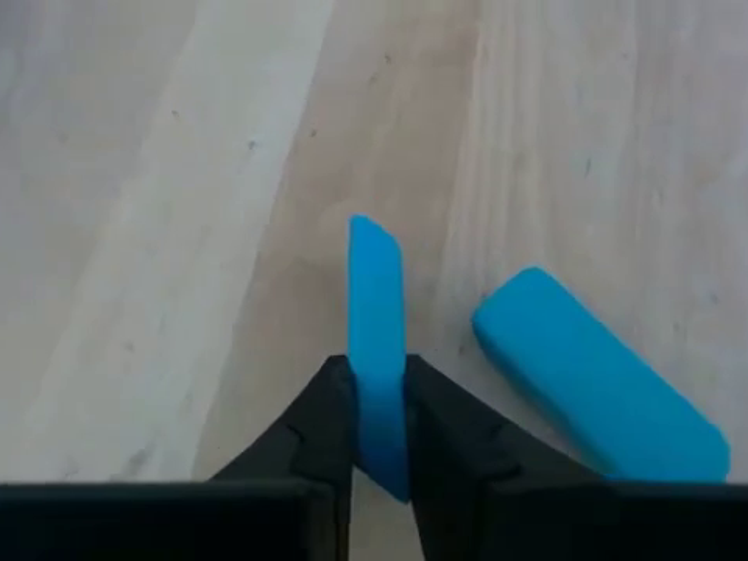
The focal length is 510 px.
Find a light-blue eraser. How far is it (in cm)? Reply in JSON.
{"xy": [633, 423], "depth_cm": 10.0}
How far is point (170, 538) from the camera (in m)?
0.04
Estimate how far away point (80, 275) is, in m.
0.14
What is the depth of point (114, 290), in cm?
13.6
